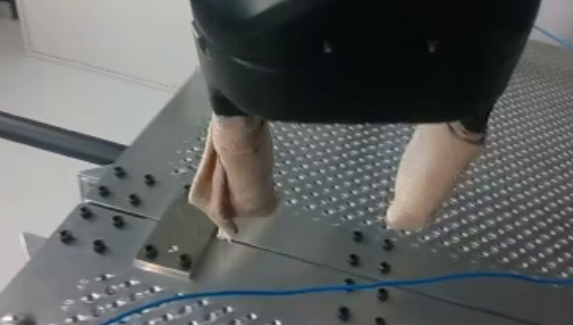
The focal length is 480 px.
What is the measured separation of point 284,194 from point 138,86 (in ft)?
5.126

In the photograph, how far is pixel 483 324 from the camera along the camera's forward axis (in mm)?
400

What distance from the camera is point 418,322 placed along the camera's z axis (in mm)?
393

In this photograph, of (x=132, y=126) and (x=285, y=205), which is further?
(x=132, y=126)

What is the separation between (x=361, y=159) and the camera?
560 mm

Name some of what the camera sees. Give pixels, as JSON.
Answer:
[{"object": "cable", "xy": [350, 287]}]

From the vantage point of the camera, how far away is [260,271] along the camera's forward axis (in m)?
0.411

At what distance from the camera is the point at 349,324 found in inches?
15.07

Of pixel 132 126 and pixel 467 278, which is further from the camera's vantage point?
pixel 132 126

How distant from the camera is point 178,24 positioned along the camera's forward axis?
1726 mm

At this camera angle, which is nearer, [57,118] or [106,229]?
[106,229]

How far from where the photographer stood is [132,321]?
362 mm

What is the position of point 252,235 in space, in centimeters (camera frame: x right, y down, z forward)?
(-3.1, 6.7, 44.2)

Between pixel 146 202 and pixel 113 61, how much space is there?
1581mm

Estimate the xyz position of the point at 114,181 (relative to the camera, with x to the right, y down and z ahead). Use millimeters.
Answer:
(-164, 18, 470)

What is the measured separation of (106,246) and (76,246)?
0.91 inches

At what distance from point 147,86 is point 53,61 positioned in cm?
38.2

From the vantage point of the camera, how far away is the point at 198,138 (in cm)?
54.2
